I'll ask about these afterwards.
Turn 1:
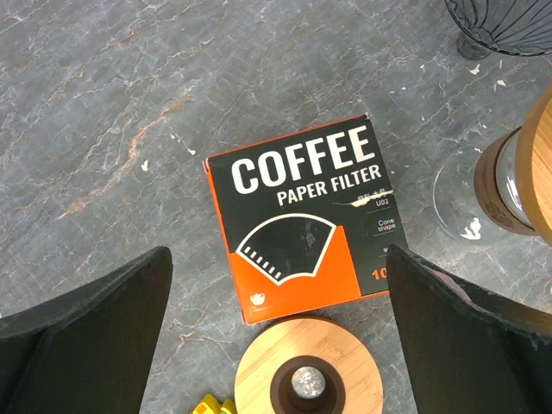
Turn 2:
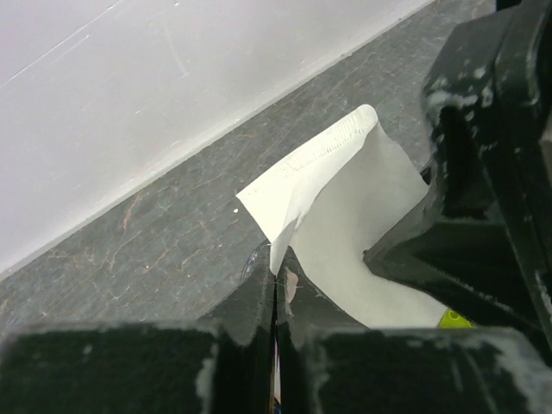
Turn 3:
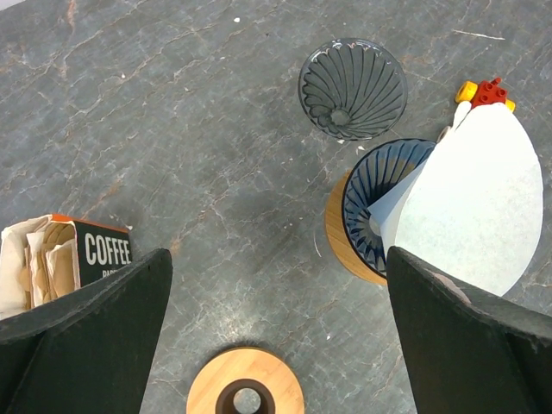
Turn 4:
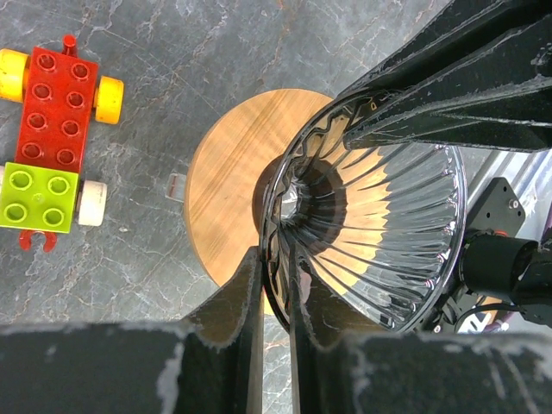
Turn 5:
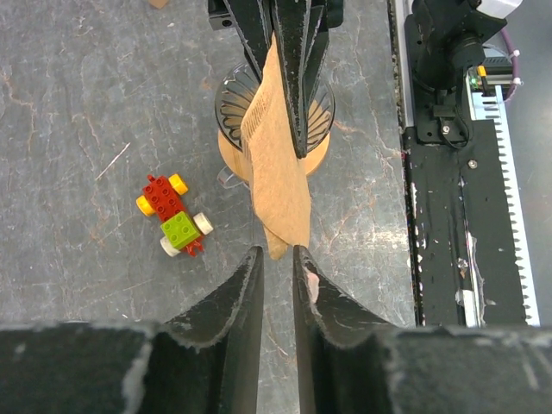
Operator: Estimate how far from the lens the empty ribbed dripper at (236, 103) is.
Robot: approximately 0.361 metres
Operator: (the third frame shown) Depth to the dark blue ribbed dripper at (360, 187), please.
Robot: approximately 0.238 metres
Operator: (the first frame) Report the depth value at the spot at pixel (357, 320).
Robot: approximately 0.323 metres
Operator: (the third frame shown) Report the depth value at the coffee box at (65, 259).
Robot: approximately 0.306 metres
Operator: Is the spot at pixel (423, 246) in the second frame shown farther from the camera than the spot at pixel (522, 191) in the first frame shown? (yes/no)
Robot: no
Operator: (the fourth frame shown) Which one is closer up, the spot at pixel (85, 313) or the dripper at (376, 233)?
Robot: the dripper at (376, 233)
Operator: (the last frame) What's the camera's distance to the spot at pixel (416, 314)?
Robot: approximately 0.430 metres
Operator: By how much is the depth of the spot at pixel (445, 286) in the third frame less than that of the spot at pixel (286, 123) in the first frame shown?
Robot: 0.245 metres
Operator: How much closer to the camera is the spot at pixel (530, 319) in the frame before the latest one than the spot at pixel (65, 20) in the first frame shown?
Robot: 0.059 metres
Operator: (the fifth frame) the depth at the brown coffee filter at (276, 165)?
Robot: approximately 0.145 metres
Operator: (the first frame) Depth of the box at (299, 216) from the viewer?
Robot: approximately 0.281 metres
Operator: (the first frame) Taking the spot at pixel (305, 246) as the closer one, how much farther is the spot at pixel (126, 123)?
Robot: approximately 0.085 metres
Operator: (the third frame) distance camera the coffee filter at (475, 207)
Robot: approximately 0.189 metres
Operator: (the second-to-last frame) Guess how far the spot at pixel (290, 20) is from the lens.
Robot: approximately 0.295 metres
